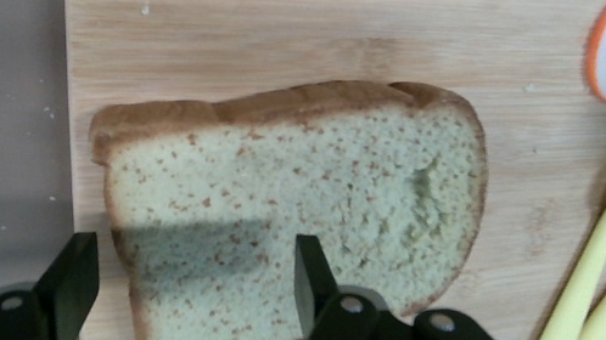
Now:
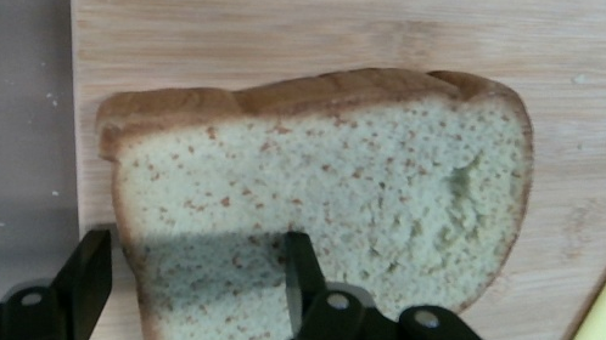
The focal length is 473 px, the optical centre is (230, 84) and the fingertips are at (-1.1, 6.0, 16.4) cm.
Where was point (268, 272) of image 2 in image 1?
[248, 269]
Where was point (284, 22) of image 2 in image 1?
[256, 40]
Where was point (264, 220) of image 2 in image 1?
[243, 219]
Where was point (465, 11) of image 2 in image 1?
[420, 28]
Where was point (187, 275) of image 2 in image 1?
[173, 271]
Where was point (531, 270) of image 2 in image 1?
[497, 267]
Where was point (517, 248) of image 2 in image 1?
[481, 245]
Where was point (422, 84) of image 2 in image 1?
[381, 94]
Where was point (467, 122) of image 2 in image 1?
[424, 127]
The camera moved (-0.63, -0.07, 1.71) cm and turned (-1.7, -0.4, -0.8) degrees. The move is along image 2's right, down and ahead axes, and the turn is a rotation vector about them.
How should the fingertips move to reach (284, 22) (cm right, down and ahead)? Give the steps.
Same point in image 1: (256, 40)
Lens distortion: small
Corrected for the turn = (256, 40) rotated by (1.7, 0.4, 0.8) degrees = (260, 26)
Disparity in x = 260 - 284 = -24 px
Pixels from centre = 260 - 230 = 30 px
Depth = (focal length * move right - pixels from centre * move ahead) / disparity = (473 * (-0.63) - 30 * 1.71) / (-24) = (-297.99 - 51.3) / (-24) = -349.29 / (-24) = 14.6 cm
Right of the camera = (x - centre x) * depth / focal length = (284 - 230) * 14.6 / 473 = 1.7 cm
Down from the camera = (y - centre y) * depth / focal length = (22 - 84) * 14.6 / 473 = -1.9 cm
Offset = (right, down, depth) - fingertips = (1.7, -1.9, 14.6) - (-1.1, 6.0, 16.4) = (2.8, -7.9, -1.8) cm
Would closing now pinch that exact spot? no
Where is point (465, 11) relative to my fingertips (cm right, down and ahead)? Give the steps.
Same point in image 1: (420, 28)
Lens distortion: small
Corrected for the turn = (420, 28) rotated by (1.7, 0.4, 0.8) degrees = (425, 16)
Disparity in x = 425 - 465 = -40 px
Pixels from centre = 425 - 230 = 195 px
Depth = (focal length * move right - pixels from centre * move ahead) / disparity = (473 * (-0.63) - 195 * 1.71) / (-40) = (-297.99 - 333.45) / (-40) = -631.44 / (-40) = 15.8 cm
Right of the camera = (x - centre x) * depth / focal length = (465 - 230) * 15.8 / 473 = 7.8 cm
Down from the camera = (y - centre y) * depth / focal length = (11 - 84) * 15.8 / 473 = -2.4 cm
Offset = (right, down, depth) - fingertips = (7.8, -2.4, 15.8) - (-1.1, 6.0, 16.4) = (8.9, -8.4, -0.6) cm
Would closing now pinch that exact spot? no
